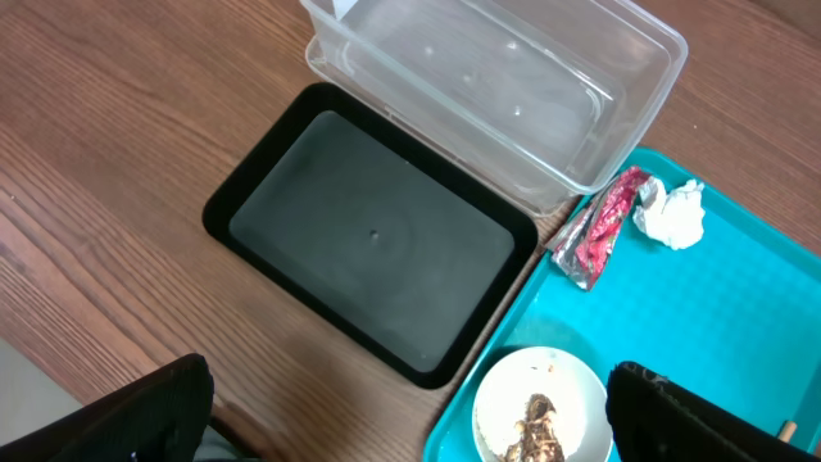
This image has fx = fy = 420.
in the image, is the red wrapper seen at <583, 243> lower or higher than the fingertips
higher
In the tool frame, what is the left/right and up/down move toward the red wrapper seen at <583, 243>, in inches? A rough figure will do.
right by 7, down by 5
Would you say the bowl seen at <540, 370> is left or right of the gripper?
right
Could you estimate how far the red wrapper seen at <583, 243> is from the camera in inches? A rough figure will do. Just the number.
16
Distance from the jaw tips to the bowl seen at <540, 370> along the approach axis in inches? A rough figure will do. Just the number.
9
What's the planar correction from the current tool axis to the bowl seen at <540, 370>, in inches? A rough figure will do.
right by 5, down by 8
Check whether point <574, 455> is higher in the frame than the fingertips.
no
